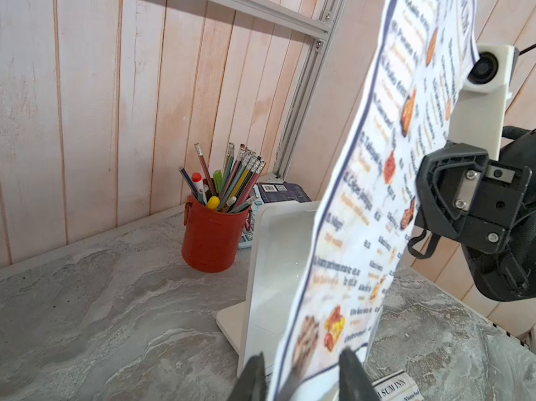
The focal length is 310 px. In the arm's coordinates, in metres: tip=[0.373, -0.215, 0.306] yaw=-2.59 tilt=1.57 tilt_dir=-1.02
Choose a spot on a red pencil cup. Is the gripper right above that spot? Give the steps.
Red pencil cup: at (210, 236)
Spot straight below the gripper: (302, 364)
Gap right in the image ≈ -0.082 m
Gap up in the image ≈ 0.326 m
Image right, in the arm's axes = (cos(yaw), sin(yaw)) = (cos(-2.59), sin(-2.59)) = (-0.852, -0.524)
Image up, in the arm's axes = (-sin(yaw), cos(yaw)) = (0.524, -0.852)
Move = gap right * image right + gap up * image up = -0.082 * (-0.852, -0.524) + 0.326 * (0.524, -0.852) = (0.241, -0.235) m
Target = tip + move = (0.373, -0.215) + (0.241, -0.235) = (0.614, -0.450) m
Distance to move = sqrt(0.241^2 + (-0.235)^2) = 0.337 m
Lined up (within 0.02 m)? 0.337 >= 0.02, so no
